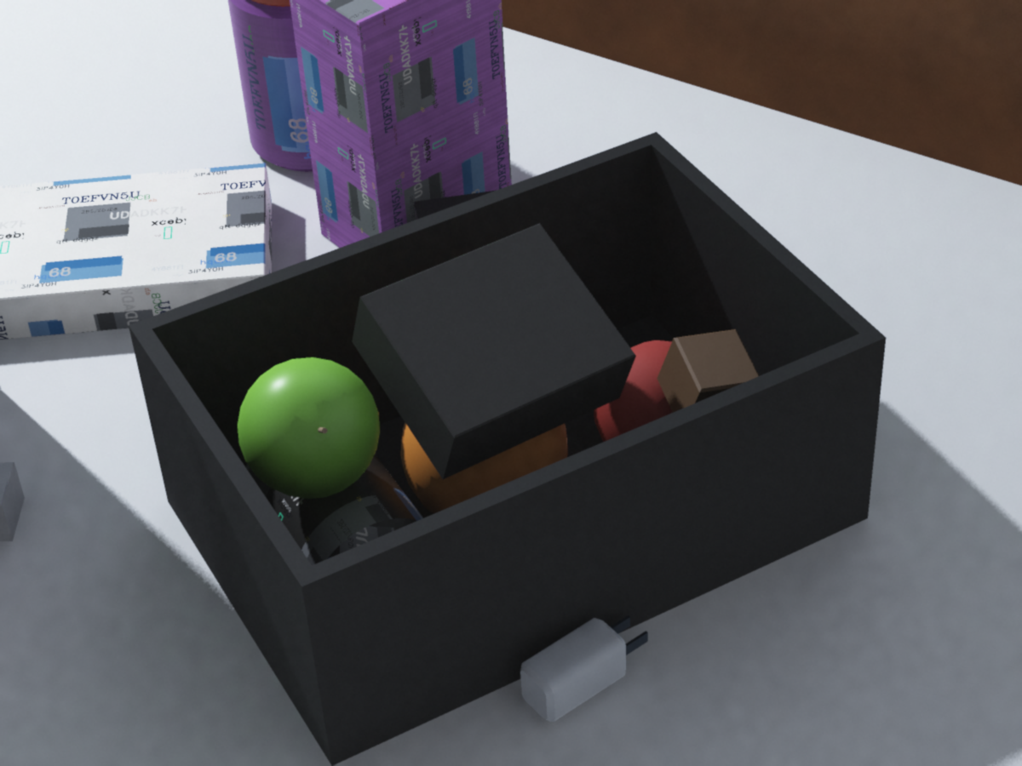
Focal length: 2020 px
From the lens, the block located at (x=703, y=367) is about 38.2 inches away.
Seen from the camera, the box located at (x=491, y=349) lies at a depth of 37.1 inches.
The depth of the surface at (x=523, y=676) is 36.5 inches.
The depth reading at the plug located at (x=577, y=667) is 36.3 inches.
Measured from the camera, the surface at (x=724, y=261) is 40.9 inches away.
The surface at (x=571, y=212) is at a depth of 41.9 inches.
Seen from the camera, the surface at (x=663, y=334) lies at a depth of 44.5 inches.
